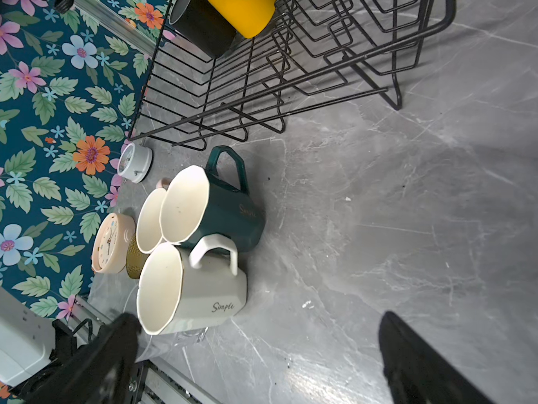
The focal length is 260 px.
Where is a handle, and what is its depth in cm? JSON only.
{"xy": [212, 242], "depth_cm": 26.4}
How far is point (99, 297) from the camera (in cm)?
61.6
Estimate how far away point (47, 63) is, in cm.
69.9
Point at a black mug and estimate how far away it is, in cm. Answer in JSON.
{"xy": [199, 22], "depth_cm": 45.4}
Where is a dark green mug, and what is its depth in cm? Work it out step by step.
Position in the image: (223, 215)
Endpoints: (211, 234), (216, 146)
Apparent size = √((216 - 211)² + (234 - 146)²) = 88 px
Actual size ≈ 9.5 cm
Depth = focal length · actual size / apparent size = 260 · 9.5 / 88 = 28.1 cm
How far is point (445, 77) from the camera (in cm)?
25.5
